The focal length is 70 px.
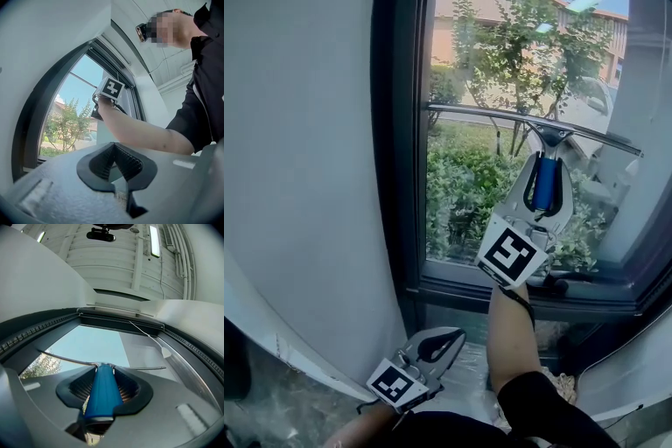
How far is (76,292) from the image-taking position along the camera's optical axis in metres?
0.367

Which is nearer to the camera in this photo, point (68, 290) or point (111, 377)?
point (111, 377)

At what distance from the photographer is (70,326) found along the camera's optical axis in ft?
1.015

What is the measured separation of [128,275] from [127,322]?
1400mm

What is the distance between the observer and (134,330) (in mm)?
494

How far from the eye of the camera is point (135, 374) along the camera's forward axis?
74mm

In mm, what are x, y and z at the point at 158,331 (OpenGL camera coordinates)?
(392, 32, -500)

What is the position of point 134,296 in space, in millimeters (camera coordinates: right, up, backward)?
(443, 744, -1129)

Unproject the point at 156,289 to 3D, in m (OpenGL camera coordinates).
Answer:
(1.052, 1.070, -1.204)

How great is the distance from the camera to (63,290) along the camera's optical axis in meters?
0.237

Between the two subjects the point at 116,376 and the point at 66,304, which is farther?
the point at 66,304

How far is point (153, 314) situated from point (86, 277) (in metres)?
1.478

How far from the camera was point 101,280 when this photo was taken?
1.118 meters

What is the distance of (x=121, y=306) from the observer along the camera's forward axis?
107.4cm

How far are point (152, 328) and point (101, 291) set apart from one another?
1.096 meters

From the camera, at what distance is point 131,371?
8.4cm

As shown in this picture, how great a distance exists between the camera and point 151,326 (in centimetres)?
45.0

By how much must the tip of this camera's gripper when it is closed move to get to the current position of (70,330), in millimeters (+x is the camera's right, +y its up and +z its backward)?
(-212, 82, -217)

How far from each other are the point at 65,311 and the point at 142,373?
0.402 m

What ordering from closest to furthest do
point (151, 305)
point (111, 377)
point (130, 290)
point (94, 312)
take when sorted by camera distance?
point (111, 377) < point (94, 312) < point (151, 305) < point (130, 290)

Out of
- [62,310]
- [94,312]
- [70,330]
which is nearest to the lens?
[62,310]

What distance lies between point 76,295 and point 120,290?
0.967 meters

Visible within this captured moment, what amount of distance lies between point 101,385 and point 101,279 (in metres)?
1.642

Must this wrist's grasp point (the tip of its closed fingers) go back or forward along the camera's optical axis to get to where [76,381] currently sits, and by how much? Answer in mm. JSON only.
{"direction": "back", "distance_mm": 51}

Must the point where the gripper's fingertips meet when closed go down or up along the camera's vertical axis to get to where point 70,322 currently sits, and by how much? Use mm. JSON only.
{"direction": "up", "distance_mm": 120}

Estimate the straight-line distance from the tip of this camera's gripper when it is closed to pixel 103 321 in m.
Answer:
0.362

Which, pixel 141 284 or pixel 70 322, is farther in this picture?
pixel 141 284
